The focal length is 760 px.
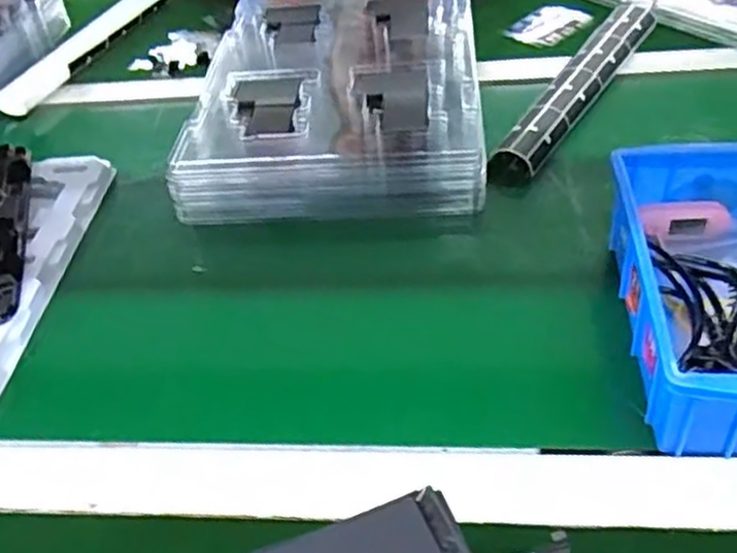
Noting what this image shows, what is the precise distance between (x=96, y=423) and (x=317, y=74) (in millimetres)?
329

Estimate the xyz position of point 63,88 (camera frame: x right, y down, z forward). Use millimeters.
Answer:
(-317, -196, 779)

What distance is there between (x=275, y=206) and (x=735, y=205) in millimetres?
324

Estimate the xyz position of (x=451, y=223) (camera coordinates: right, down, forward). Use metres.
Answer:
(0.062, -0.039, 0.565)

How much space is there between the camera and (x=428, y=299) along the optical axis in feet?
1.820

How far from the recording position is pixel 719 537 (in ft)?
1.151

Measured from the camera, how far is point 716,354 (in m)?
0.377

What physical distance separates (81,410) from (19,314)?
81 mm

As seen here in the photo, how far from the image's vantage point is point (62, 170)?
63.4 cm

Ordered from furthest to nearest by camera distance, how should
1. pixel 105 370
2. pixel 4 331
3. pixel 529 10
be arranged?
pixel 529 10, pixel 105 370, pixel 4 331

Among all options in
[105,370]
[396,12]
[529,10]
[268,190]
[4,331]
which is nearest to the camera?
[4,331]

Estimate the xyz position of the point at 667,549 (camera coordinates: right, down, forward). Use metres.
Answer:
(0.135, 0.123, 0.346)

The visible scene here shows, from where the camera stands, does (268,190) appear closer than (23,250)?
No

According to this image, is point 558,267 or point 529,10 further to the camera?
point 529,10

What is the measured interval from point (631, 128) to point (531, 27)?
222mm

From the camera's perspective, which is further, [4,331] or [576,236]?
[576,236]

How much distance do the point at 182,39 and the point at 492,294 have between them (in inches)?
19.37

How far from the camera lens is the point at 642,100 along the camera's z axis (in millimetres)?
668

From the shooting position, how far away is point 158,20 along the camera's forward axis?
0.878 metres

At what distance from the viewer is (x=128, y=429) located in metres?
0.535

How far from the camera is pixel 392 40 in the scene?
0.707 metres

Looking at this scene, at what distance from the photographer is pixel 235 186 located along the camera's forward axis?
582 mm

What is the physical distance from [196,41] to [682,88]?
49.9cm
